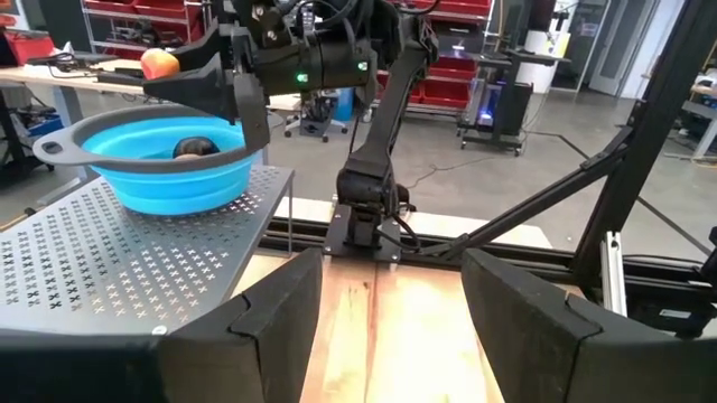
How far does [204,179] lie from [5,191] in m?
2.753

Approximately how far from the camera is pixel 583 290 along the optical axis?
580 mm

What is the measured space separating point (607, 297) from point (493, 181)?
2.645 m

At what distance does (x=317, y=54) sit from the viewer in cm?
33.7

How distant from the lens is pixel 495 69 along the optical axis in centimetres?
358.8

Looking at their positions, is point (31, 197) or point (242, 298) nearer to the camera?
point (242, 298)

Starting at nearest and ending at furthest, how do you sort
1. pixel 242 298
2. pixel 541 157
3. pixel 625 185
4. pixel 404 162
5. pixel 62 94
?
pixel 242 298
pixel 625 185
pixel 62 94
pixel 404 162
pixel 541 157

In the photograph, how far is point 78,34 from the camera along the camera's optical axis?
13.143 feet

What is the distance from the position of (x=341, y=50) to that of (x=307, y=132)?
324.6cm

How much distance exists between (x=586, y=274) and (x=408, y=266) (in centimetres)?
28.4

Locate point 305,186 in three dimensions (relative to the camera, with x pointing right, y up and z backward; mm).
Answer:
(-404, 132, -2614)

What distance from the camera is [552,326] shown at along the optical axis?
6.4 cm

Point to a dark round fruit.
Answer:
(197, 147)

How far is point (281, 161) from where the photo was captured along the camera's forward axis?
2.964 metres

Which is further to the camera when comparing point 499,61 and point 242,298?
point 499,61

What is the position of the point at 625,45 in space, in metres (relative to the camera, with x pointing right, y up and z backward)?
(3.595, 2.171, -4.877)

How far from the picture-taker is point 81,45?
13.292 ft

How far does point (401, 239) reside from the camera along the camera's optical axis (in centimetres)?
63.4
